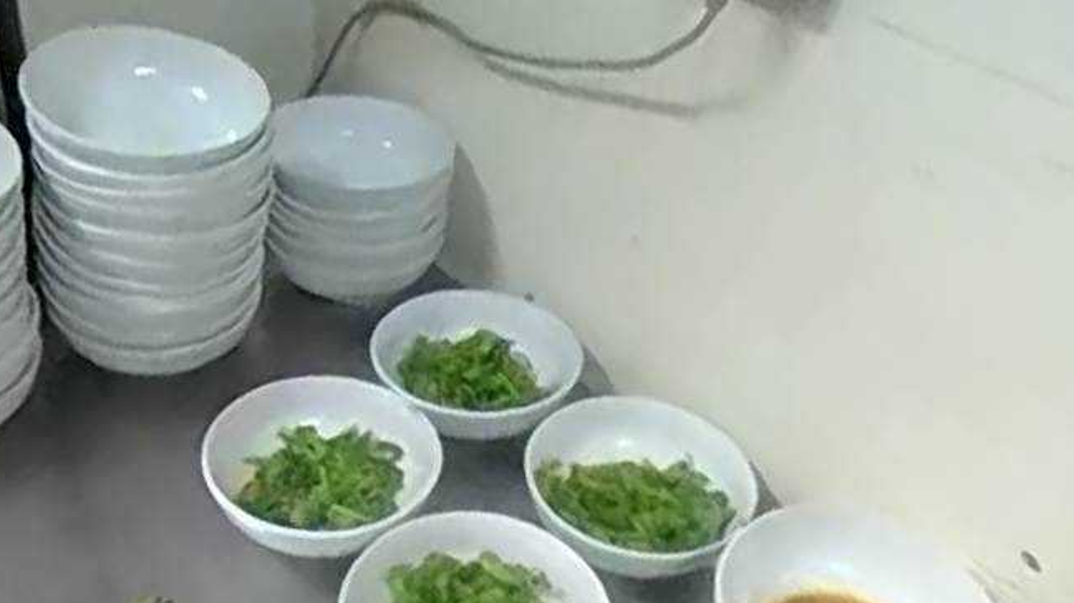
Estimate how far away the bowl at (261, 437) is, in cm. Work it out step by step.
Endpoints: (199, 461), (444, 461)
Actual span ~ 19.5 cm
Apparent span = 444 - 199 = 245 px
Focal length ~ 1130 px
Distance from the camera = focal length * actual span / apparent span = 1130 * 19.5 / 245 = 89.9 cm
